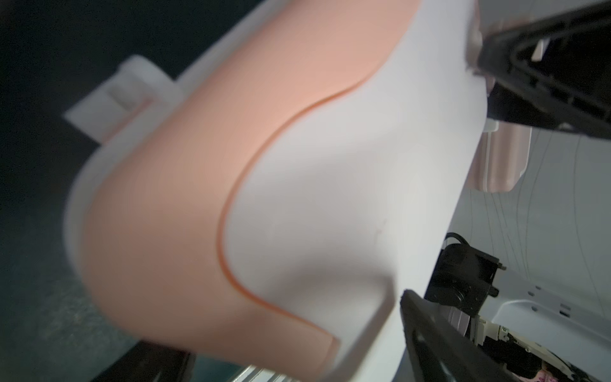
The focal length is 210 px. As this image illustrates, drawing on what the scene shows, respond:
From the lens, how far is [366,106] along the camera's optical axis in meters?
0.061

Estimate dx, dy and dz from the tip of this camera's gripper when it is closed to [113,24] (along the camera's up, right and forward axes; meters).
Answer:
(0.148, -0.122, 0.042)

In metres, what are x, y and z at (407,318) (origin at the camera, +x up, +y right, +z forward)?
(-0.052, 0.044, 0.089)

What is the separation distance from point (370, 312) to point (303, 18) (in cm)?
11.0

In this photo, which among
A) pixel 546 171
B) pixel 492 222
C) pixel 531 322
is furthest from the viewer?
pixel 492 222

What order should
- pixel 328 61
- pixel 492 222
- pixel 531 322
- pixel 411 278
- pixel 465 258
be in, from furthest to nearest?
1. pixel 492 222
2. pixel 465 258
3. pixel 531 322
4. pixel 411 278
5. pixel 328 61

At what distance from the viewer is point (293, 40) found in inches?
1.85

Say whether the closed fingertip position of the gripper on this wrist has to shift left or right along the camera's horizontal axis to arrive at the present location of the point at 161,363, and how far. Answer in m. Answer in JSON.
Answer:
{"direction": "left", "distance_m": 0.044}

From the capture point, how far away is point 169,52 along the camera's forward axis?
0.158 meters

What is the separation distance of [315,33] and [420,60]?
4.6cm

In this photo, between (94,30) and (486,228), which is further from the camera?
(486,228)

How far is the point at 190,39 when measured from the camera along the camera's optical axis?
16.5 cm

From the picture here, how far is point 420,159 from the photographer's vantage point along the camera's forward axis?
0.091 m

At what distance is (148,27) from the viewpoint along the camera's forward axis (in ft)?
0.487

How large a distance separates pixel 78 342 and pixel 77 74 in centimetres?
16.4

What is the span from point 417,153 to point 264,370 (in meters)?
0.097

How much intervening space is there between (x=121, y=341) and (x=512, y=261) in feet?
2.441

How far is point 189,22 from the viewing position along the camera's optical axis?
163mm

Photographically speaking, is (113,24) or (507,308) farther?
(507,308)

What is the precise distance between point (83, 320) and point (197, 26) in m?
0.214

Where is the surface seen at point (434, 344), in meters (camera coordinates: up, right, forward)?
(-0.050, 0.045, 0.072)

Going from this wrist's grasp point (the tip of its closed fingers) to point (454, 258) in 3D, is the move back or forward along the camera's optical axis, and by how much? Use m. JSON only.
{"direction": "forward", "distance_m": 0.237}

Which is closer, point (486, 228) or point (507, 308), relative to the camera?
point (507, 308)

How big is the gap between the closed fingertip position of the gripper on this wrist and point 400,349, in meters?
0.073

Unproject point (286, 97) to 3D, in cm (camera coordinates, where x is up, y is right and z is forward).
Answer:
(1.8, -0.4, 4.8)

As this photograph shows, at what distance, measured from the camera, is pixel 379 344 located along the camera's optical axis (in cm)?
10.8

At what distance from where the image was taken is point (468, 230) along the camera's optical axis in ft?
1.897
